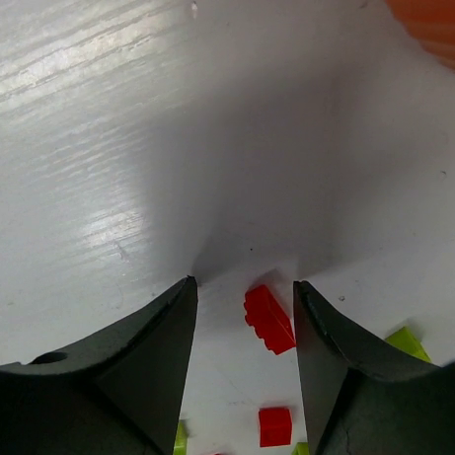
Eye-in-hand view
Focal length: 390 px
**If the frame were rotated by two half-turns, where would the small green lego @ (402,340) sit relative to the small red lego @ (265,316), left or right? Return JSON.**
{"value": "right"}

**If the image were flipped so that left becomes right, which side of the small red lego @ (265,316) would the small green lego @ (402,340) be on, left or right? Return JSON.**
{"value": "left"}

